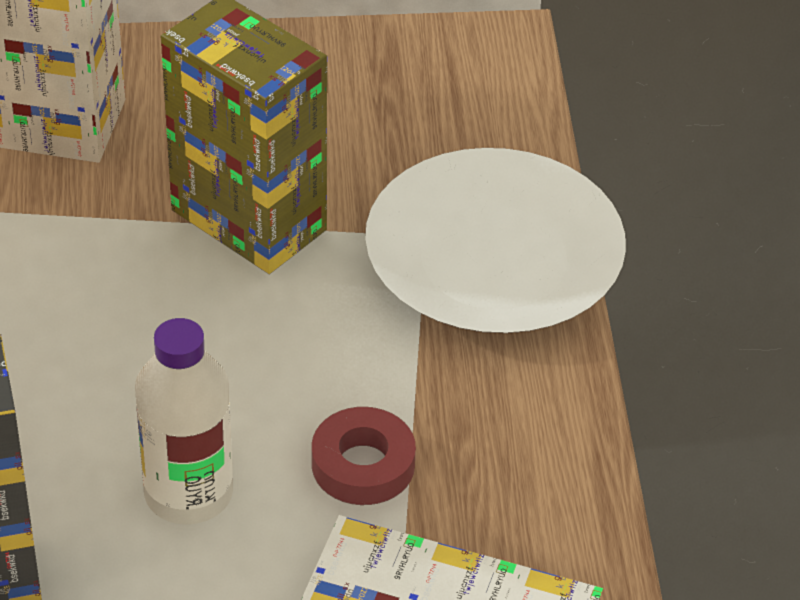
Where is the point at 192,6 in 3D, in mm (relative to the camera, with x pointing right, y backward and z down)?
(-171, -1985, -242)

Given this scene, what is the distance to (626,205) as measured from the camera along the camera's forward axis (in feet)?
8.90

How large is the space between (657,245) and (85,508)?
4.113 ft

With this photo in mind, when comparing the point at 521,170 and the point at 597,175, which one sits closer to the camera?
the point at 521,170

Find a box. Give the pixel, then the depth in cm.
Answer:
(246, 132), 159.3 cm

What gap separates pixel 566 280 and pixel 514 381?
9.7 cm

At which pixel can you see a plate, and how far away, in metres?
(495, 240), 1.698 metres

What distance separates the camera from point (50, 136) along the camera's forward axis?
1.74 m

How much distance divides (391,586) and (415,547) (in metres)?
0.03

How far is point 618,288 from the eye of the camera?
262.2 cm

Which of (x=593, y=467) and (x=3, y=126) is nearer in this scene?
(x=593, y=467)

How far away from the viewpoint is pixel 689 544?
2.38 m

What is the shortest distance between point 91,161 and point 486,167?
0.943ft

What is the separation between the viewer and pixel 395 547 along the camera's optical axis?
1486 mm

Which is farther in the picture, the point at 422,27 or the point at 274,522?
the point at 422,27

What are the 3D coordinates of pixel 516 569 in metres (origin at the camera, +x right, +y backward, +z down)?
(0.072, -1.477, 0.166)

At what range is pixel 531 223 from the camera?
67.36 inches

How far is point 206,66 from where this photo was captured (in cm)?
158.2

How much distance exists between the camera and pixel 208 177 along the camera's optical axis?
1.66 meters
